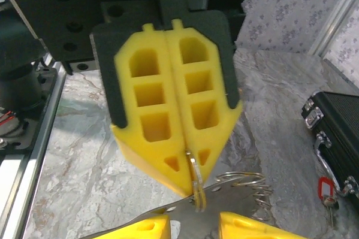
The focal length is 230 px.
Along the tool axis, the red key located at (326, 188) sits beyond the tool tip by 9.0 inches.
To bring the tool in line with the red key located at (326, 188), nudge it right.
